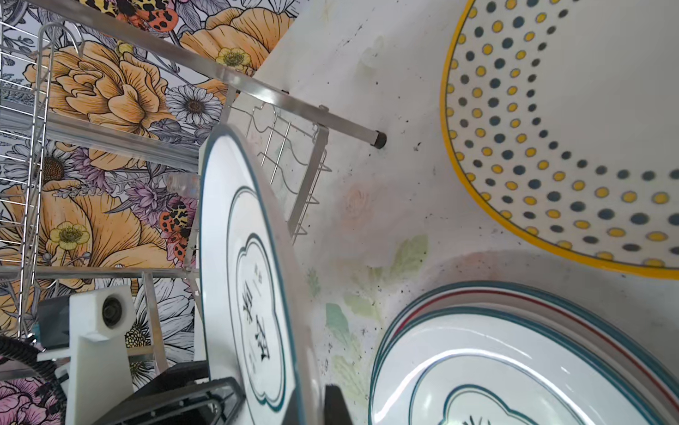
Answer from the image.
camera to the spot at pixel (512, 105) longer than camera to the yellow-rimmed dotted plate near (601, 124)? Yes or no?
Yes.
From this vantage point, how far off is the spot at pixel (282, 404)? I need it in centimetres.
Looks like 13.2 cm.
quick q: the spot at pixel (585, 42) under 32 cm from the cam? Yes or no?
Yes.
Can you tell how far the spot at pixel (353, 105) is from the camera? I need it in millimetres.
Looks like 382 mm.
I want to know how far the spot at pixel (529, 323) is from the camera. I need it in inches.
Roughly 7.5 in.
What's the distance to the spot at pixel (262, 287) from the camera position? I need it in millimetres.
Around 148 mm.
